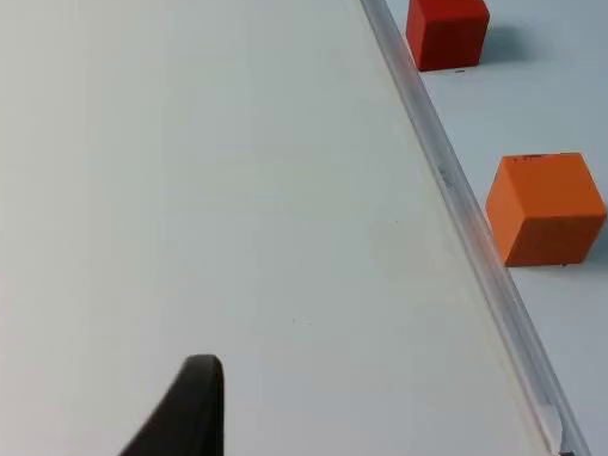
The orange cube at (545, 207) remains still. In the picture, must the whiteboard at (550, 87) travel down or up to get to it?

Down

To get the whiteboard at (550, 87) to the horizontal middle of the wrist-camera image, which way does it need to be moved sideways?

Left

To end up at the red cube at (447, 26), should the whiteboard at (550, 87) be nudged left or right?

Left

Is the width of the orange cube at (545, 207) small enough for fingers that open to 20 cm? Reply YES or NO.

YES

